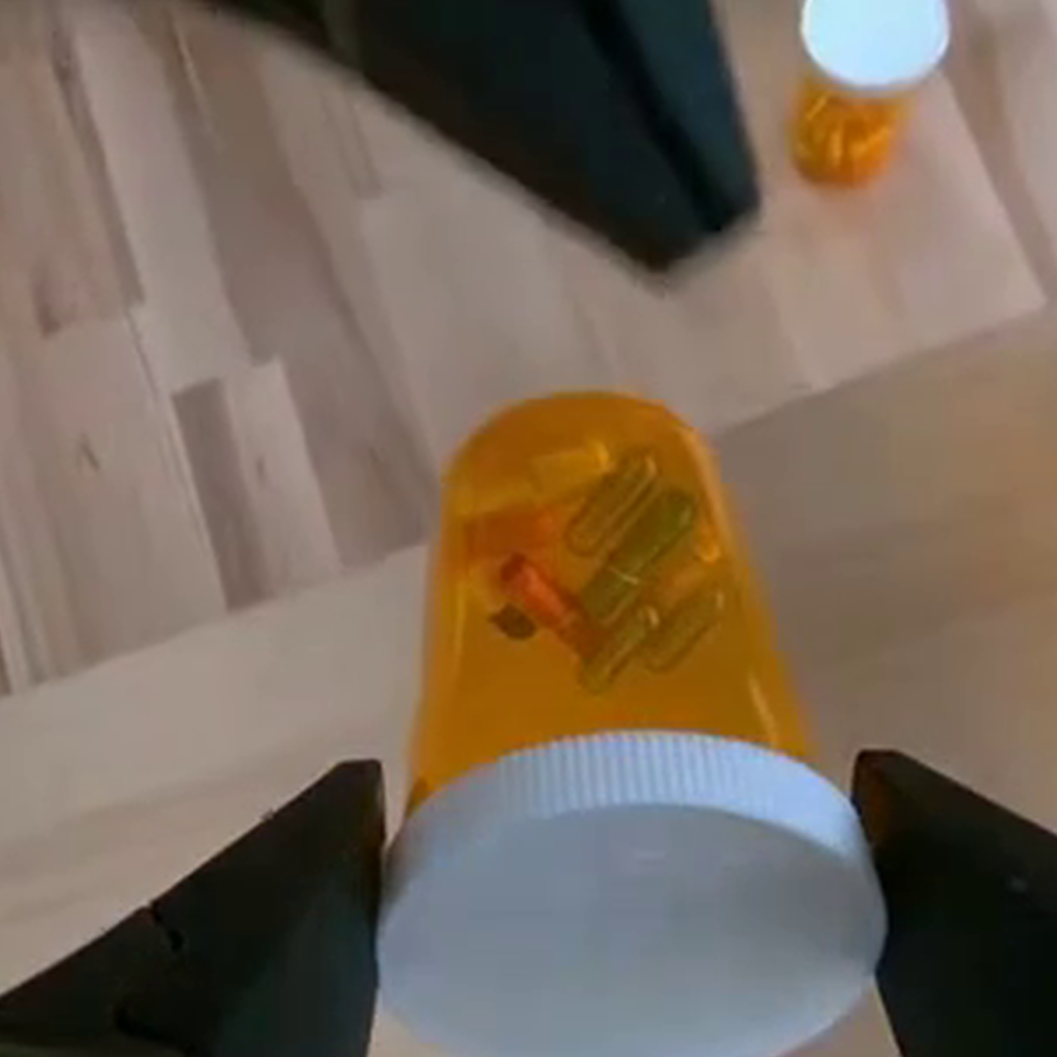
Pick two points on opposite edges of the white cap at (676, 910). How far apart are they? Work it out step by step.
Real size ≈ 4.1 cm
Opposite edges: (386, 910), (883, 910)
Size in the image = 883 - 386 = 497 px
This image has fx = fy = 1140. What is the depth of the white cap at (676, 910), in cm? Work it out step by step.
Distance from the camera = focal length * real size / size in the image = 1140 * 4.1 / 497 = 9.4 cm
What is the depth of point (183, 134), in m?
0.440
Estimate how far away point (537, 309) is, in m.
0.415
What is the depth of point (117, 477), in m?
0.421
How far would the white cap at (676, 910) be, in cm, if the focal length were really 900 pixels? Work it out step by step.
Distance from the camera = focal length * real size / size in the image = 900 * 4.1 / 497 = 7.4 cm
